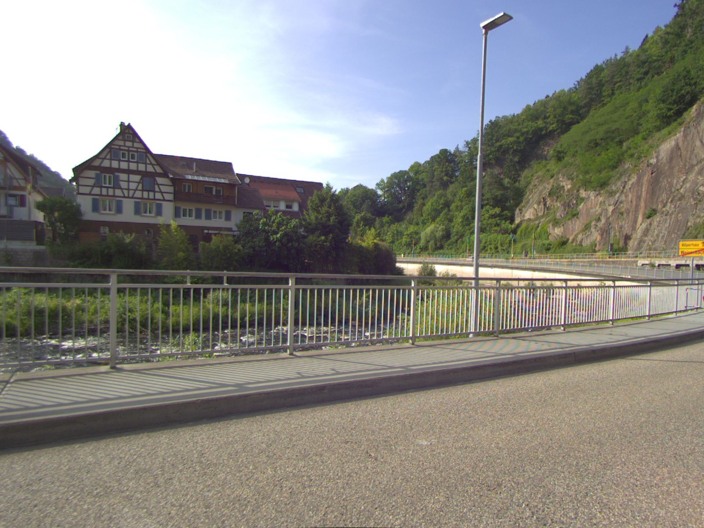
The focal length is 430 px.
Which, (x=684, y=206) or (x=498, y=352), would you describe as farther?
(x=684, y=206)

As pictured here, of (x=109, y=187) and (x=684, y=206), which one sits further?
(x=684, y=206)

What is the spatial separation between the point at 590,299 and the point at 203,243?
37.5 m

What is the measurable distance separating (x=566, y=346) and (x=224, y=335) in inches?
238

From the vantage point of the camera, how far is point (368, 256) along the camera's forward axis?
5922cm

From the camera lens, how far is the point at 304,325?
6800mm

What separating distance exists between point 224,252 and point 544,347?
39844 mm

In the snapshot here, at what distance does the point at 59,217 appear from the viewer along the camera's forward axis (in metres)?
38.4

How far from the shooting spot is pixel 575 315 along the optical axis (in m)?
10.9

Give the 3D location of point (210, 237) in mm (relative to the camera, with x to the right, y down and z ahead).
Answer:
(-13811, -2460, 42009)

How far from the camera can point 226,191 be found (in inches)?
1947

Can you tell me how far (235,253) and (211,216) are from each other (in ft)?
29.0

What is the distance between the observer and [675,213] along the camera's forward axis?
77618 millimetres

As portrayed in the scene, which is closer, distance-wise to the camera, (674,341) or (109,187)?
(674,341)

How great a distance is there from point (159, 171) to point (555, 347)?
47.3m

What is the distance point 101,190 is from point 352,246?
2845cm

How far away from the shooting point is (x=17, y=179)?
1707 inches

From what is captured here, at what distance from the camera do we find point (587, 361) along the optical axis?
7626 mm

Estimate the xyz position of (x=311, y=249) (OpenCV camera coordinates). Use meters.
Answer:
(-4.72, -1.58, 50.60)

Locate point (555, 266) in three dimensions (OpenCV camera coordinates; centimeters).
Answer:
(3758, 46, 8009)

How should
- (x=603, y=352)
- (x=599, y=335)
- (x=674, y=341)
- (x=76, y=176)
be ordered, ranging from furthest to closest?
(x=76, y=176) > (x=674, y=341) > (x=599, y=335) > (x=603, y=352)

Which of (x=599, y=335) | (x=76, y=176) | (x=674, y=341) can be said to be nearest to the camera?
(x=599, y=335)

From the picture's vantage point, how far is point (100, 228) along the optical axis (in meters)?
47.0
